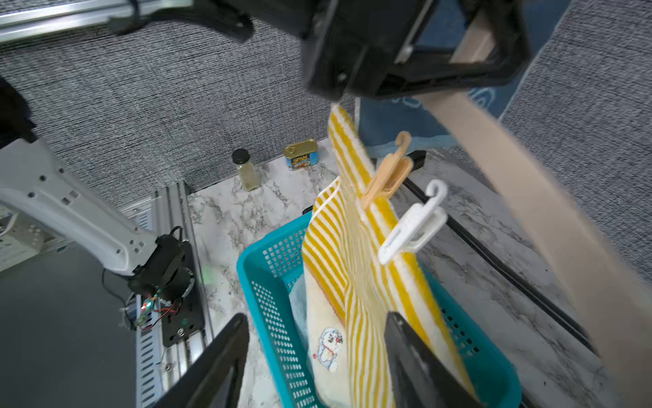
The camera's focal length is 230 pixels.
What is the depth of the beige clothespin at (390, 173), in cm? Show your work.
Actual span ≈ 2.3 cm
Edge pixels: (379, 167), (402, 181)
Apparent span = √((402 − 379)² + (181 − 167)²) = 27 px
Distance = focal length × actual span ÷ apparent span = 230 × 2.3 ÷ 27 = 19.6 cm
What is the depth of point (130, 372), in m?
0.391
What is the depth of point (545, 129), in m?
0.487
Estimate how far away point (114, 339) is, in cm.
42.4
